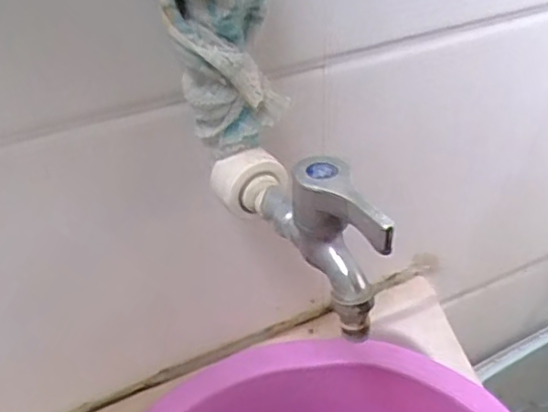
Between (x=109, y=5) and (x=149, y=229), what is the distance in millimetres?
159

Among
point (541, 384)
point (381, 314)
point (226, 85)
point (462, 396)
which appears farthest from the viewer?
point (541, 384)

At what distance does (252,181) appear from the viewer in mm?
350

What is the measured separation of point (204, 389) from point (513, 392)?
446 millimetres

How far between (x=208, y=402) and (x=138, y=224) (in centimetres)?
16.1

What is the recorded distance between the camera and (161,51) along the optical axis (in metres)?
0.331

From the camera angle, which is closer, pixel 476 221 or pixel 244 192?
pixel 244 192

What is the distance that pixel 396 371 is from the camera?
0.475m

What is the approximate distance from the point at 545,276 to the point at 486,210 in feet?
0.485

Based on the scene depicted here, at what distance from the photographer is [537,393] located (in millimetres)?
760

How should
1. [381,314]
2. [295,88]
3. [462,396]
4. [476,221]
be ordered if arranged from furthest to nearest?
1. [476,221]
2. [381,314]
3. [462,396]
4. [295,88]

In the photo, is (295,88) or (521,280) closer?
(295,88)

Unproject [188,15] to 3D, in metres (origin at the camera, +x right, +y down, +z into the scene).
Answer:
(-0.044, -0.099, 0.313)

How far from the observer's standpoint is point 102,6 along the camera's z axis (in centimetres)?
31.6

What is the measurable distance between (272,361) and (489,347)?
453mm

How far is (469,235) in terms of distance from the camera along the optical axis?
653 mm

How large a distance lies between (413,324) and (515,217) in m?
0.225

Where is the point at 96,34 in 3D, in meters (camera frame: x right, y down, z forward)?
(-0.096, -0.092, 0.324)

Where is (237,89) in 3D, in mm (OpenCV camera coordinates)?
(-20, -64, 328)

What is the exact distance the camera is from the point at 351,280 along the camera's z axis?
0.297 m

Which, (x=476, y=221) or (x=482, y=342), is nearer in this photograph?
(x=476, y=221)

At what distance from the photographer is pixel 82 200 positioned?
386 millimetres

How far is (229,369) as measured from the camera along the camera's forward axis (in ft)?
1.594
